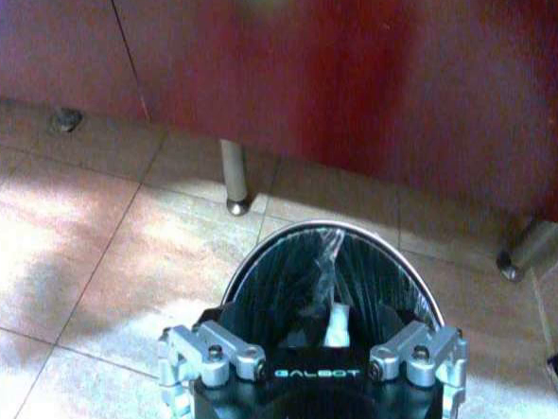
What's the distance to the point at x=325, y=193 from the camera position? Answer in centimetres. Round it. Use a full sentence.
The point at x=325, y=193 has a depth from the camera of 74 centimetres.
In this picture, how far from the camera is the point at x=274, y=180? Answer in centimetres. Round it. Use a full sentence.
The z-distance from the camera to the point at x=274, y=180 is 76 centimetres.
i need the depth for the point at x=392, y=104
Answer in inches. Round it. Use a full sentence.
The z-distance from the camera to the point at x=392, y=104 is 17 inches.
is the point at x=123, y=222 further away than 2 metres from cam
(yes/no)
no
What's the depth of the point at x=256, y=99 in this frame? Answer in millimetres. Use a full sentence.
The camera sees the point at x=256, y=99 at a depth of 474 millimetres.
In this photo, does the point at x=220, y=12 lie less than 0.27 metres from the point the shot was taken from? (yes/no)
no
